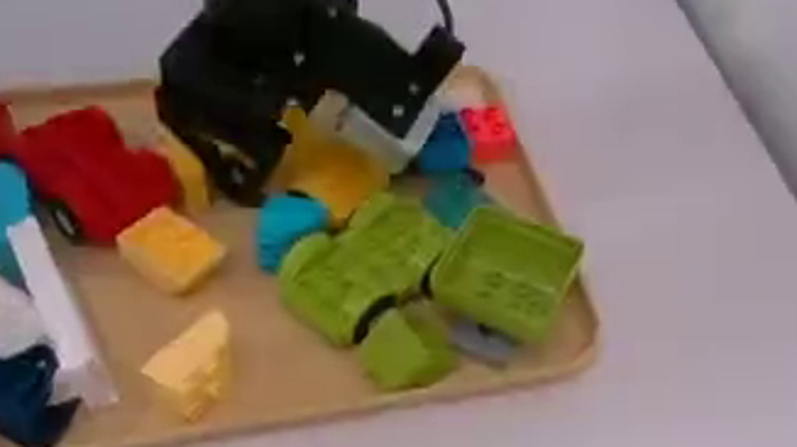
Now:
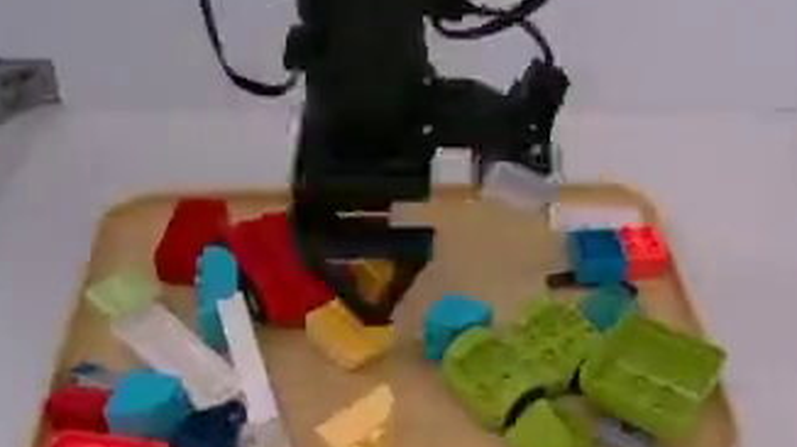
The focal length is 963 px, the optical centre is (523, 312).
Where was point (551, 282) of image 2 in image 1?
[392, 176]
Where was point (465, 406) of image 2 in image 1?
[309, 323]
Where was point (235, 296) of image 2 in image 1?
[27, 221]
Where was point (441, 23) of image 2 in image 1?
moved
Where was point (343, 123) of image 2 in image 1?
moved
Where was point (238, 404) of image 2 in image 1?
[44, 348]
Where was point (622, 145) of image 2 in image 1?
[454, 11]
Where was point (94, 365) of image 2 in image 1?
out of view
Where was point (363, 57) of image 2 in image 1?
moved
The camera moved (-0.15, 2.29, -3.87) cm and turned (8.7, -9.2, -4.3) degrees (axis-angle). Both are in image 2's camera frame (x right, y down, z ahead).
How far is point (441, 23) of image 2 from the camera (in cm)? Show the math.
Match in image 1: it moved, so can't triangulate
Depth by eye: about 45.2 cm
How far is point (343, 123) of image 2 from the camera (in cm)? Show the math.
Match in image 1: it moved, so can't triangulate
Depth by eye: about 44.6 cm
